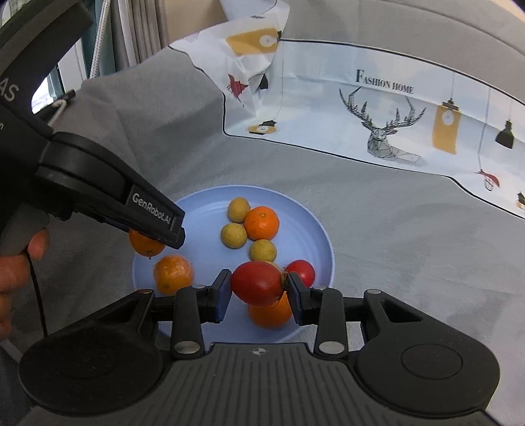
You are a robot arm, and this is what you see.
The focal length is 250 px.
Suppose a depth-based mist overlay is applied to the picture. Which of the orange fruit near (x=261, y=222) or the red tomato near (x=256, y=281) would be hidden less by the mist? -> The red tomato.
In 'the red tomato near (x=256, y=281) is ___ the camera than the orange fruit near (x=261, y=222)', which phrase, farther from or closer to, would make the sentence wrong? -> Farther from.
